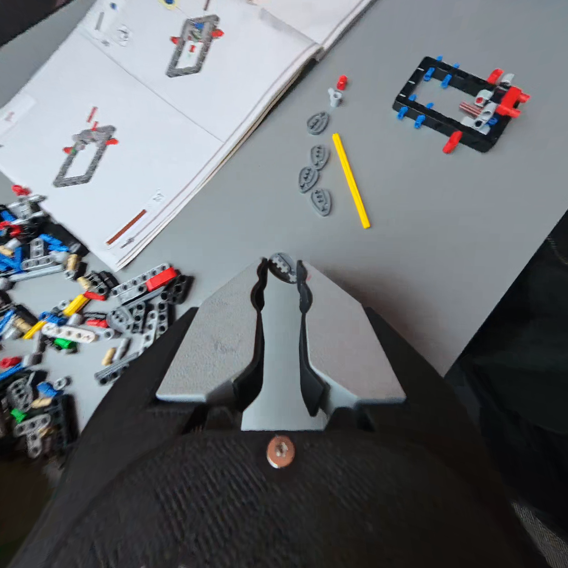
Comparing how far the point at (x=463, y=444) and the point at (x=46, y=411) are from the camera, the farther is the point at (x=46, y=411).
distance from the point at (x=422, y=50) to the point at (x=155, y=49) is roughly 24.5 centimeters
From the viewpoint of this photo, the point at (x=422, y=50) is 22.1 centimeters away.
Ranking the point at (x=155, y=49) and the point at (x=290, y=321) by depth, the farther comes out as the point at (x=155, y=49).
